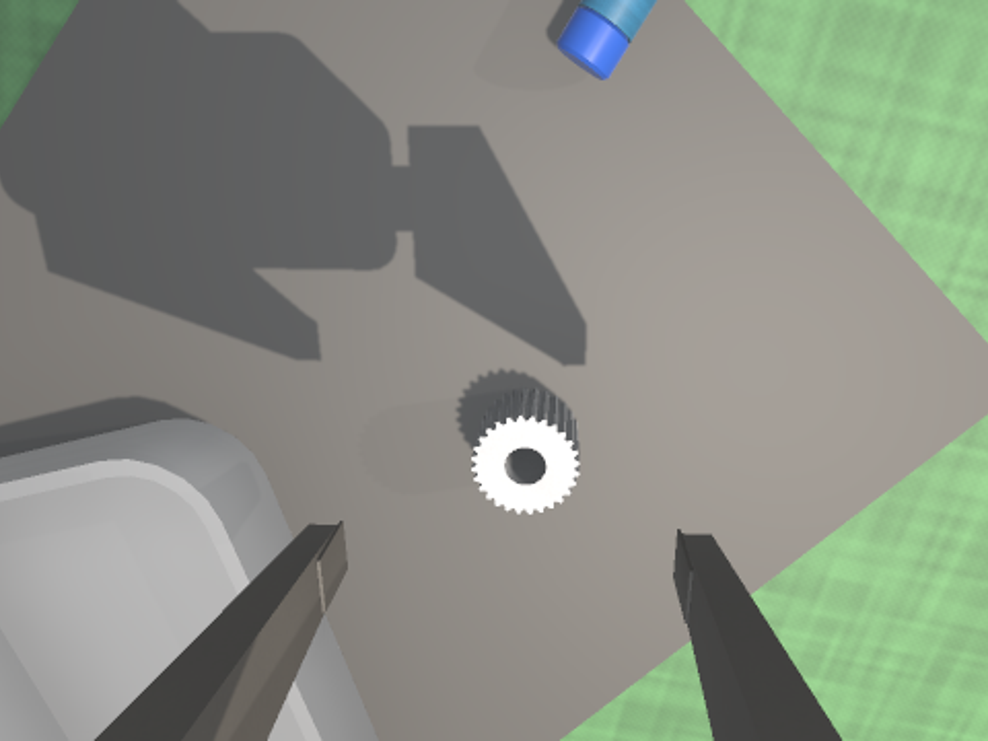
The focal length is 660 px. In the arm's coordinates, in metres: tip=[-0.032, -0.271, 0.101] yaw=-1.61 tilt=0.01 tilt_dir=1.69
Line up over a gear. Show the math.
Gear: at (523, 466)
Spot straight below the gripper: (525, 440)
Gap right in the image: about 0.000 m
Gap up in the image: about -0.015 m
Image right, in the arm's axes = (cos(yaw), sin(yaw)) = (cos(-1.61), sin(-1.61)) = (-0.039, -0.999)
Image up, in the arm's axes = (-sin(yaw), cos(yaw)) = (0.999, -0.039)
Move = gap right * image right + gap up * image up = 0.000 * (-0.039, -0.999) + (-0.015) * (0.999, -0.039) = (-0.015, 0.001) m
New position = tip + move = (-0.032, -0.271) + (-0.015, 0.001) = (-0.047, -0.270) m
Distance to move = sqrt((-0.015)^2 + 0.001^2) = 0.015 m
Lined up to begin with (within 0.02 m)? 0.015 < 0.02, so yes
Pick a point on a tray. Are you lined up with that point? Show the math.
Tray: at (89, 583)
Spot straight below the gripper: (525, 440)
Gap right in the image: about -0.159 m
Gap up in the image: about -0.071 m
Image right, in the arm's axes = (cos(yaw), sin(yaw)) = (cos(-1.61), sin(-1.61)) = (-0.039, -0.999)
Image up, in the arm's axes = (-sin(yaw), cos(yaw)) = (0.999, -0.039)
Move = gap right * image right + gap up * image up = -0.159 * (-0.039, -0.999) + (-0.071) * (0.999, -0.039) = (-0.065, 0.162) m
New position = tip + move = (-0.032, -0.271) + (-0.065, 0.162) = (-0.097, -0.109) m
Distance to move = sqrt((-0.065)^2 + 0.162^2) = 0.175 m
Lined up (within 0.02 m)? 0.175 >= 0.02, so no
